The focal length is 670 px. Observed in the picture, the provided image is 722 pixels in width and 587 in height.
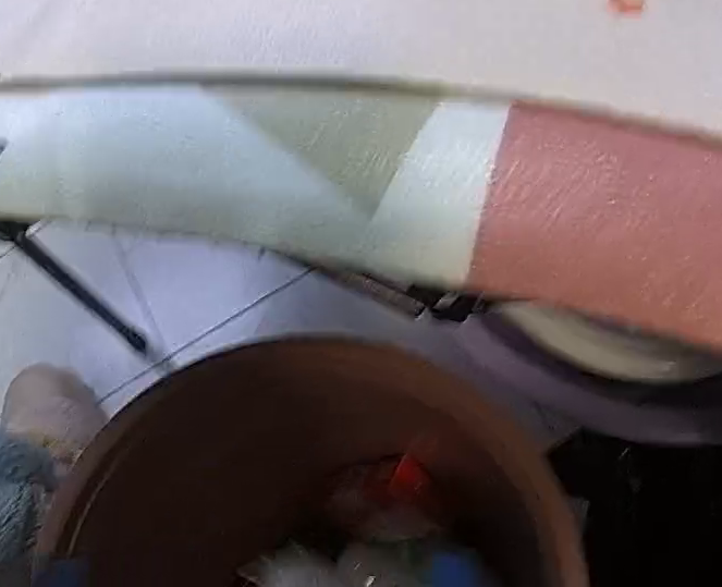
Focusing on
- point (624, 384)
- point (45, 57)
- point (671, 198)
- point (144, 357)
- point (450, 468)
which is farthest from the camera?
point (144, 357)

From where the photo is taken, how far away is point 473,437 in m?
0.30

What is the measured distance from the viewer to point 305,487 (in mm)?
434

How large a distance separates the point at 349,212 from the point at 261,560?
0.34 meters

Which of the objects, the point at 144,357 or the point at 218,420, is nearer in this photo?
the point at 218,420

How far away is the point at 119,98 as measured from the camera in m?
0.19

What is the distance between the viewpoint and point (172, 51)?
191mm

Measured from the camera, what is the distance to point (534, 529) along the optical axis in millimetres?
274

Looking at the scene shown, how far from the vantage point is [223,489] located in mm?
389

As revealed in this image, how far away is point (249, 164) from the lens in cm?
16.9

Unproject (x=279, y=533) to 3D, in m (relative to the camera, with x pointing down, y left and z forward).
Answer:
(0.165, 0.055, 0.440)

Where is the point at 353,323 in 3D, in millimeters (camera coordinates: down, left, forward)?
(31, 8, 693)

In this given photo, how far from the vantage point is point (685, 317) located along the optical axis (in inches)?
5.29

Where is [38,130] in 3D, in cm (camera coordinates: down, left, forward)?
(-5.6, 10.1, 19.4)

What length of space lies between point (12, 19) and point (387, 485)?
0.33m

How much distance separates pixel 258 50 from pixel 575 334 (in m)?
0.31

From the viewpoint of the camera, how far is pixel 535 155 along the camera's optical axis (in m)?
0.15

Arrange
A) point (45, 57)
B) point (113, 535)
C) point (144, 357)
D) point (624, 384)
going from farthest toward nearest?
point (144, 357), point (624, 384), point (113, 535), point (45, 57)

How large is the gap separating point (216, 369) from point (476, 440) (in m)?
0.13

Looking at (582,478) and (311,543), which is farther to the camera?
(582,478)

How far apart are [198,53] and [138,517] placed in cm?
25.5

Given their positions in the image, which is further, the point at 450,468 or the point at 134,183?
the point at 450,468

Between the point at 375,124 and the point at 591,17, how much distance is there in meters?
0.07
